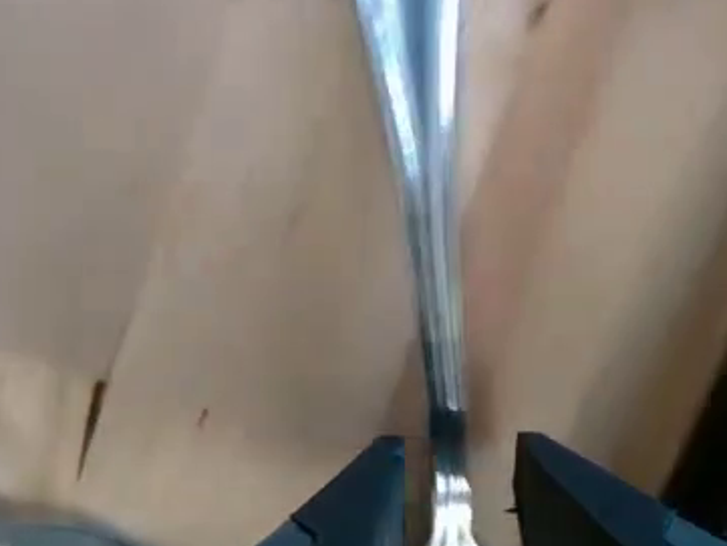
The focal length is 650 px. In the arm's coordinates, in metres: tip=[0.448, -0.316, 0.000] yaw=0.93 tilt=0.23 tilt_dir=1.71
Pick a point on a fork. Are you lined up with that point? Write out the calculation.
Fork: pixel (435, 291)
Where the gripper would land: (466, 463)
Error right in the image ~ -0.005 m
Error up in the image ~ 0.029 m
Image right, in the arm's axes = (cos(yaw), sin(yaw)) = (cos(0.93), sin(0.93)) = (0.598, 0.802)
Image up, in the arm's axes = (-sin(yaw), cos(yaw)) = (-0.802, 0.598)
Move = error right * image right + error up * image up = -0.005 * (0.598, 0.802) + 0.029 * (-0.802, 0.598) = (-0.026, 0.013) m
New position = tip + move = (0.448, -0.316) + (-0.026, 0.013) = (0.422, -0.303) m
Length of the move = sqrt((-0.026)**2 + 0.013**2) = 0.029 m
Lined up (within 0.02 m)? 0.029 >= 0.02, so no
